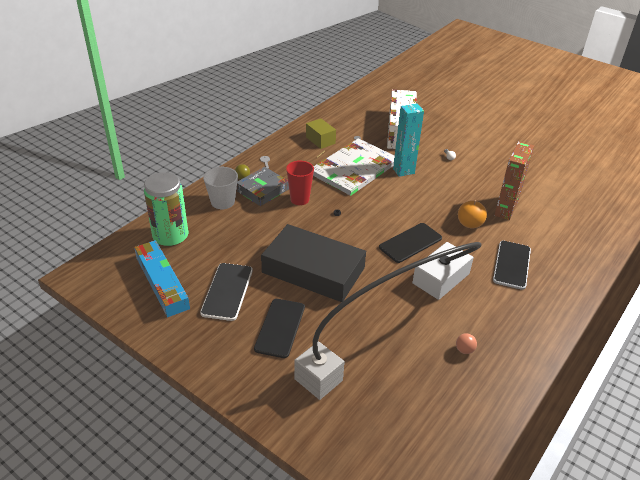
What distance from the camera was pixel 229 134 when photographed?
11.753 ft

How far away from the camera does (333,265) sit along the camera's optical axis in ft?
4.481

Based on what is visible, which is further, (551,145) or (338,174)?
(551,145)

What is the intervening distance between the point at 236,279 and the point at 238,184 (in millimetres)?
319

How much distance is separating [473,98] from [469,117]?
0.122m

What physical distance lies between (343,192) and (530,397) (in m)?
0.695

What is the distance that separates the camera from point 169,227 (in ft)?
4.715

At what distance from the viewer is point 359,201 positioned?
1.622 metres

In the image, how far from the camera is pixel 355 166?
1710 millimetres

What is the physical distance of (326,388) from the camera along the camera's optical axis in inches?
46.04

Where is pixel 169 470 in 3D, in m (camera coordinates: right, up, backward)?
(-0.480, -0.735, -2.070)

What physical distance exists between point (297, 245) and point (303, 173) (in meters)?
0.258

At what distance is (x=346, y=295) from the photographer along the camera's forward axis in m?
1.370

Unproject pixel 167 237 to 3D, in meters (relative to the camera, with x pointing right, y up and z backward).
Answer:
(-0.341, 0.006, -1.454)

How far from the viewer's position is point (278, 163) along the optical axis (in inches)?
68.45

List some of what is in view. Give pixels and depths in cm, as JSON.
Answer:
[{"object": "jar", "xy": [166, 208], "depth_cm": 140.2}]

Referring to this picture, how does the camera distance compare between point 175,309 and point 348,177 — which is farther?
point 348,177

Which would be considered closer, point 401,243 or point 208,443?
point 401,243
